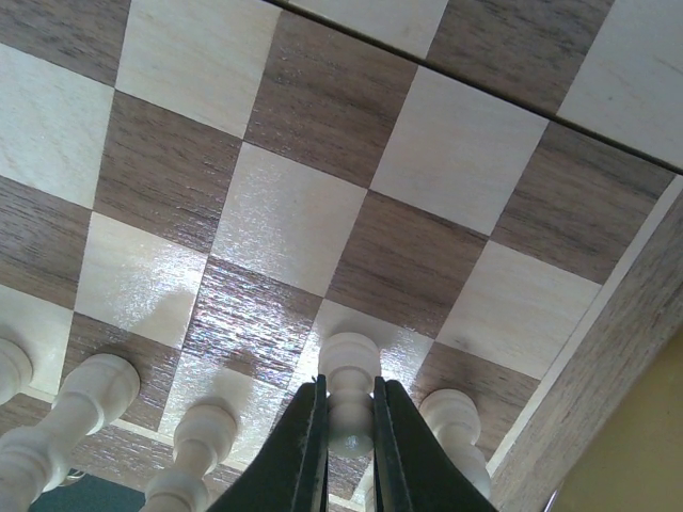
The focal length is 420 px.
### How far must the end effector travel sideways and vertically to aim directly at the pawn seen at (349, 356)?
0.000 m right and 0.005 m up

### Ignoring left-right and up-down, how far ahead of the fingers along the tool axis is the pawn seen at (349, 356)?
0.010 m

